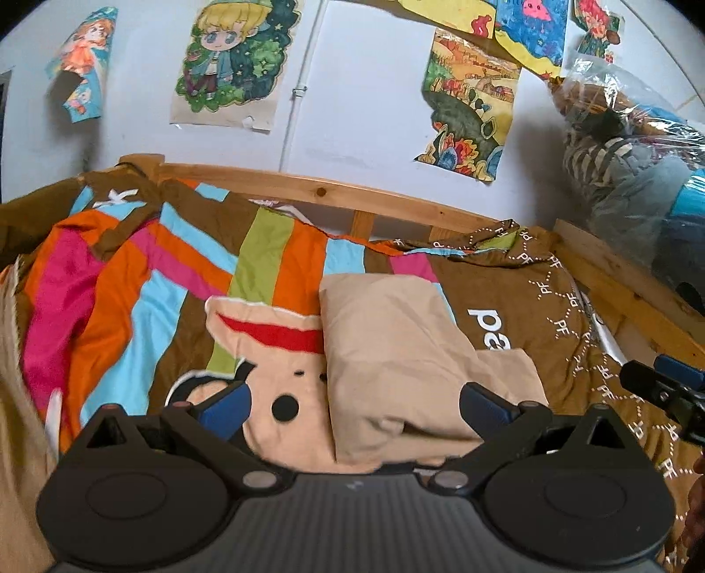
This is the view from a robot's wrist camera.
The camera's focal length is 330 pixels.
> Depth estimate for the beige garment at (397, 348), please. Report lengths in cm.
It's roughly 43.0 cm from the lens.
> Camera-to-bedspread at (168, 287) range? Report lengths in cm.
38.5 cm, roughly.
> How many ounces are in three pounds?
There are 48 ounces in three pounds.
> Which is farther away in this picture, the surface at (187, 190) or the surface at (404, 62)?
The farther one is the surface at (404, 62).
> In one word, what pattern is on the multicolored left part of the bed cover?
Stripes
> Quick one: depth of the surface at (297, 348)? Report lengths in cm.
Maybe 45.9 cm.
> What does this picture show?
A black gripper with blue pads faces a bed with a wooden frame, where a beige cloth item lies on a colorful cover beneath cartoon posters on the wall.
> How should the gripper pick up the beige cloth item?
Pinch a raised fold of the fabric gently and lift it slowly so the cover underneath isn't caught.
